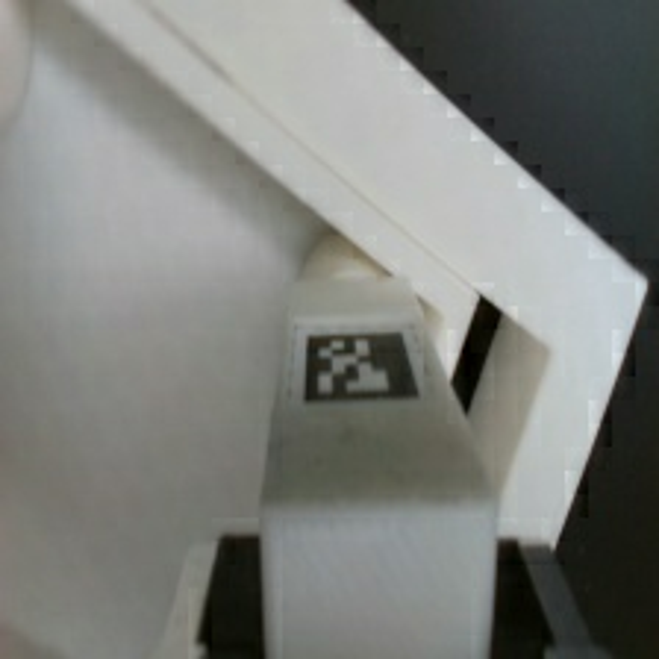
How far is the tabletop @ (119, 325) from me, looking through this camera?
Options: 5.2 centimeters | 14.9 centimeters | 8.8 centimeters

14.9 centimeters

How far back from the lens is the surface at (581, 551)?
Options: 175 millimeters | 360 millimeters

175 millimeters

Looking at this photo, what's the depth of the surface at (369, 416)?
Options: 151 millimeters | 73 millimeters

73 millimeters

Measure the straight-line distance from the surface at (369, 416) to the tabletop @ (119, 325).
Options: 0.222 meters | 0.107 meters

0.107 meters

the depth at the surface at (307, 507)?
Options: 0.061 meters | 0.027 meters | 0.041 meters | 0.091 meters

0.061 meters

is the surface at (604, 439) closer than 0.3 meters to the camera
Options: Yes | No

Yes

